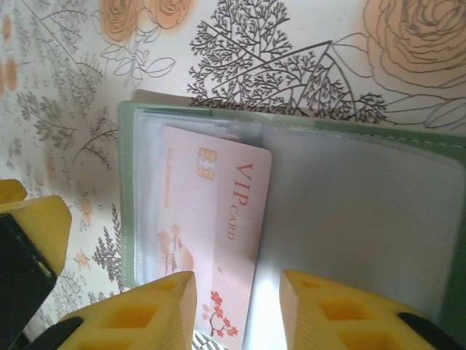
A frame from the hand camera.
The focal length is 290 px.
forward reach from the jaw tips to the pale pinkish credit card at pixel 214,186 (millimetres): 31
